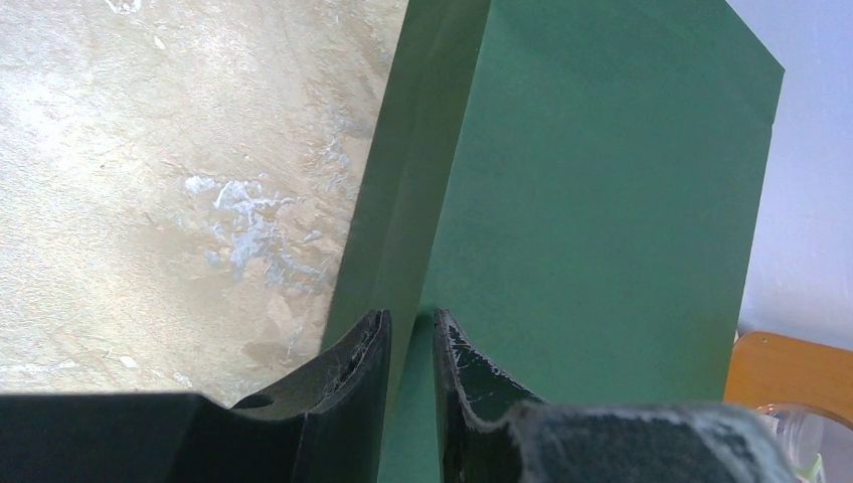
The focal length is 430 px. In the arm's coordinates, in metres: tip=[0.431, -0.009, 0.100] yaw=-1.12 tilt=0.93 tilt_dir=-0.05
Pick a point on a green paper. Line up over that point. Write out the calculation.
Green paper: pixel (604, 201)
Where the gripper would land: (325, 283)
Offset right in the picture ≈ 0.105 m
Offset up in the picture ≈ 0.042 m
Picture right, in the arm's axes = (cos(yaw), sin(yaw)) = (cos(-1.12), sin(-1.12)) = (0.436, -0.900)
Picture up, in the arm's axes = (-sin(yaw), cos(yaw)) = (0.900, 0.436)
Move = offset right × picture right + offset up × picture up = 0.105 × (0.436, -0.900) + 0.042 × (0.900, 0.436) = (0.084, -0.076) m
Target = tip + move = (0.431, -0.009) + (0.084, -0.076) = (0.515, -0.085) m
Distance to move = √(0.084² + (-0.076)²) = 0.113 m
Lined up to begin with (within 0.02 m)? 0.113 ≥ 0.02, so no
